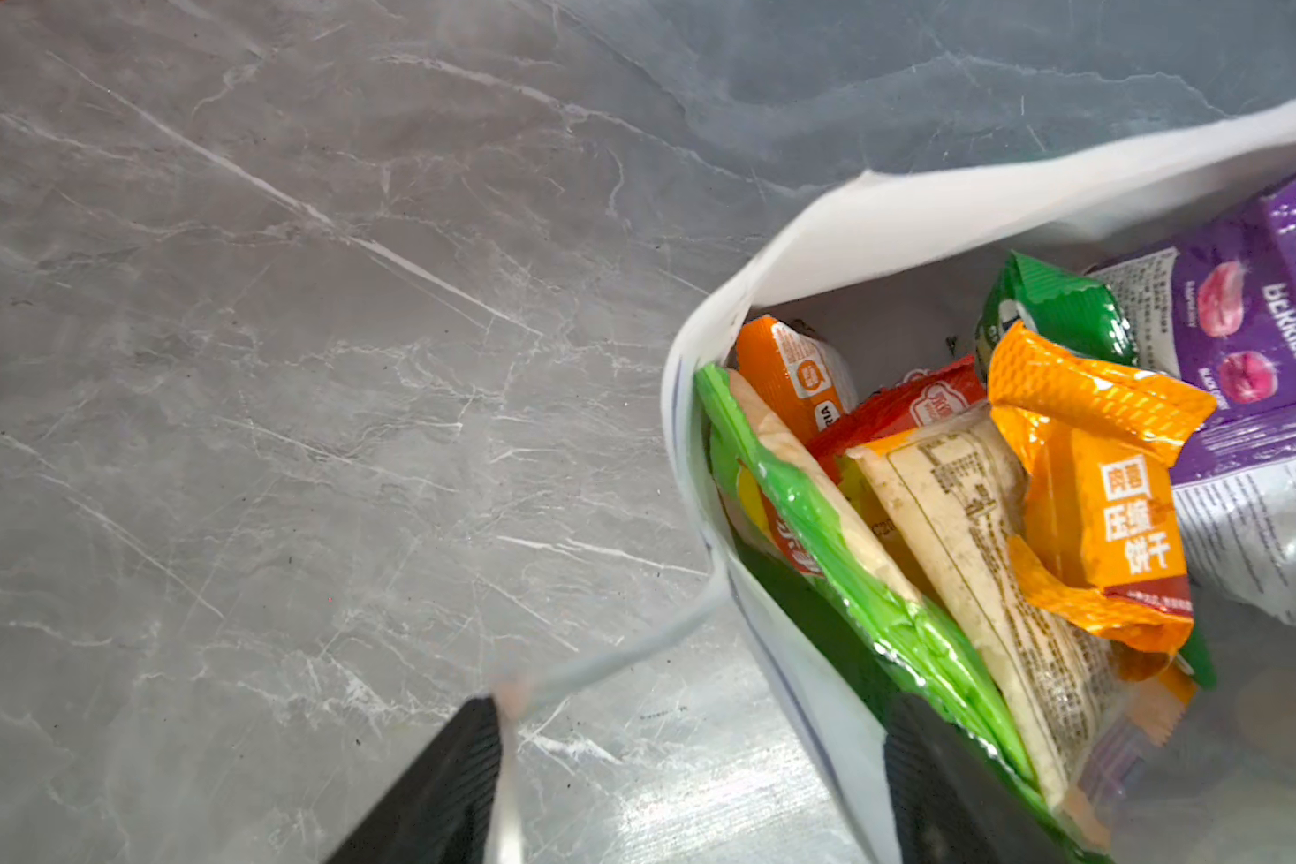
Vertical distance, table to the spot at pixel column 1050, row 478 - 19.3 centimetres.
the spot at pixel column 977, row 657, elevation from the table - 20.5 centimetres.
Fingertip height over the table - 25.4 centimetres.
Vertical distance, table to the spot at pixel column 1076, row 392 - 19.4 centimetres.
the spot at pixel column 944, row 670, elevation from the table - 21.0 centimetres.
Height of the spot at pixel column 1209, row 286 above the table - 19.6 centimetres.
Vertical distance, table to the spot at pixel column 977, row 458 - 18.9 centimetres.
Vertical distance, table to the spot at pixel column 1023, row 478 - 18.6 centimetres.
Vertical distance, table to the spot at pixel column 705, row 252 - 0.0 centimetres.
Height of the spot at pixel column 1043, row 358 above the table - 19.3 centimetres.
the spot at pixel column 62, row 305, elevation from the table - 0.0 centimetres.
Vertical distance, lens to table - 35.3 centimetres.
